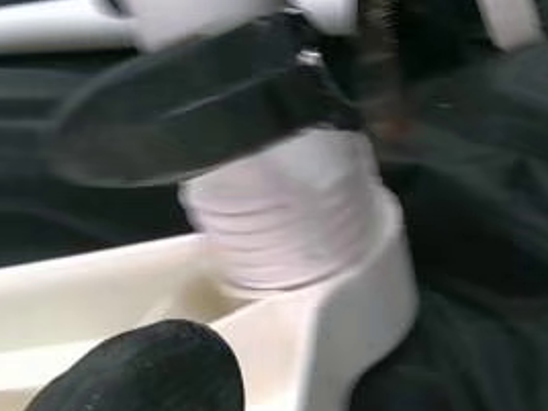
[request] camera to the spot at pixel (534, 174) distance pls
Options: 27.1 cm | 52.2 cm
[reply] 27.1 cm
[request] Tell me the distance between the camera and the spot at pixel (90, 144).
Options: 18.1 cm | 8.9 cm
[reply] 18.1 cm
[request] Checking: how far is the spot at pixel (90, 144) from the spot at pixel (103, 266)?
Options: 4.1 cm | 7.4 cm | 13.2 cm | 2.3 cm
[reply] 7.4 cm
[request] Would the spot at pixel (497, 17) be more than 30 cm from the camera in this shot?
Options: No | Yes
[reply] No
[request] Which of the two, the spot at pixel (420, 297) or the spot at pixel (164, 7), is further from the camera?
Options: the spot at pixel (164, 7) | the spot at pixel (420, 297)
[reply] the spot at pixel (420, 297)
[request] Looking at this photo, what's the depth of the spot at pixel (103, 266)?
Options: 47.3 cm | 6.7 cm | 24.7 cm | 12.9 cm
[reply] 24.7 cm
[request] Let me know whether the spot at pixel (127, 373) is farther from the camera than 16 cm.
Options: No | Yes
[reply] No
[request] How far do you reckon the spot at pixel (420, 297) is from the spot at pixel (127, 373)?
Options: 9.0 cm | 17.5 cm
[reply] 17.5 cm
